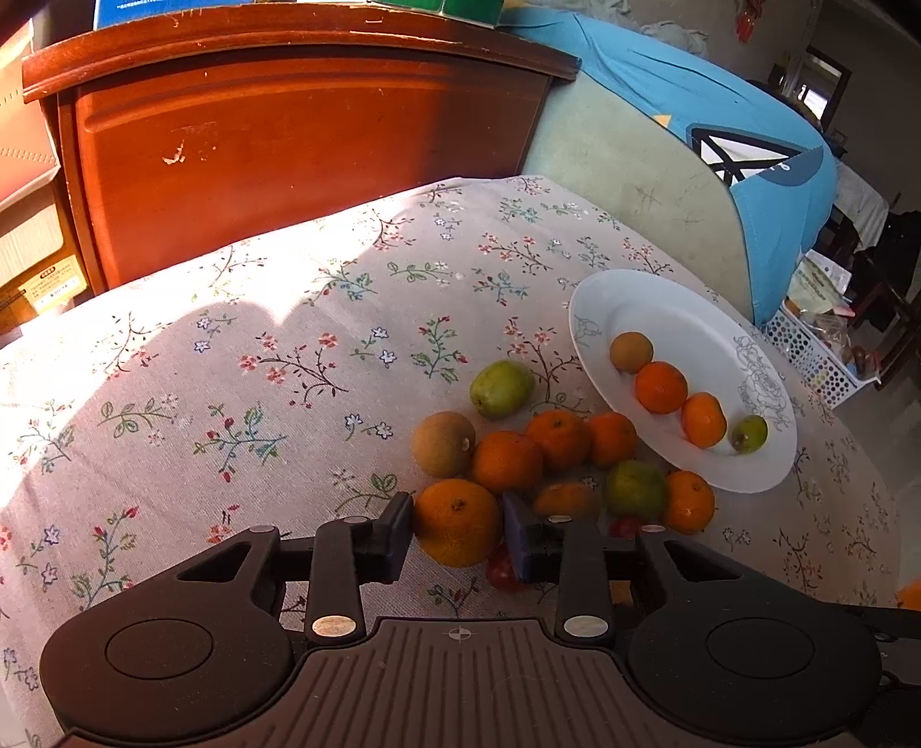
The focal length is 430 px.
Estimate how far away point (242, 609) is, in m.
0.06
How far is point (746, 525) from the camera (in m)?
0.21
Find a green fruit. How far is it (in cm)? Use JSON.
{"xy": [500, 390], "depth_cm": 20.7}
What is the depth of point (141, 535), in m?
0.13
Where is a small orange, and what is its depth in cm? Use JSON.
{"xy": [564, 437], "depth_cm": 19.1}
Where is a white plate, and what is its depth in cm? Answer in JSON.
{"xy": [720, 362], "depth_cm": 29.9}
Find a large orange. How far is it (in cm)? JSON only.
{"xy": [455, 515], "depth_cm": 13.7}
